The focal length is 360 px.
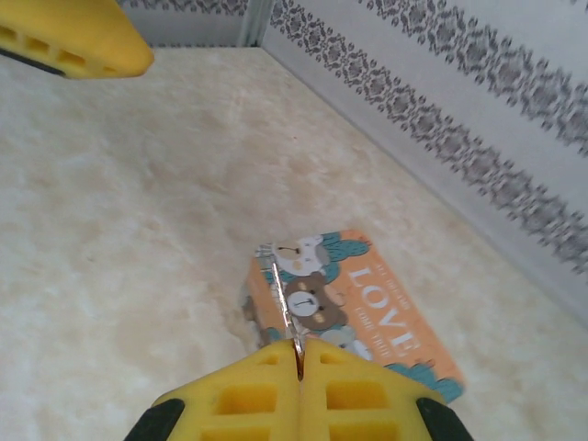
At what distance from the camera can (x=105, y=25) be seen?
0.509 ft

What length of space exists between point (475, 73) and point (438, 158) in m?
0.144

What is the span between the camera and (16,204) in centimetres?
34.1

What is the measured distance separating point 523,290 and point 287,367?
0.565 meters

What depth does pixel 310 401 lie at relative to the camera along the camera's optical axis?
6.4 cm

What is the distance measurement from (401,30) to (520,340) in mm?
516

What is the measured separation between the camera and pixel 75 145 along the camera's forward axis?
0.417m

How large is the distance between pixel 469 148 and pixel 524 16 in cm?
19.3

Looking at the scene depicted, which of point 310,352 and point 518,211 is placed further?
point 518,211

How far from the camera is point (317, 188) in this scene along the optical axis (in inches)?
20.43

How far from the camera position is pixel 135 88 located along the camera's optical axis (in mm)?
532

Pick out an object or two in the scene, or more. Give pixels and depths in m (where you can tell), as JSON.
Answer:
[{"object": "key", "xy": [285, 299]}, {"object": "tin", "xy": [367, 303], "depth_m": 0.312}]

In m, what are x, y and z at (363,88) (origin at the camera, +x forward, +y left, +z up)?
(0.697, -0.134, 0.263)

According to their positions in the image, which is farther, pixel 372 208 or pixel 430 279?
pixel 372 208

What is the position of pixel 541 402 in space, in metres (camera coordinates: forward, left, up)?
(0.397, -0.275, -0.198)

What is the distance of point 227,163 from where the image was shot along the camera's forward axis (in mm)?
488

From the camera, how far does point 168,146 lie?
47.1cm

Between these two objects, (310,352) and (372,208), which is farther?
(372,208)
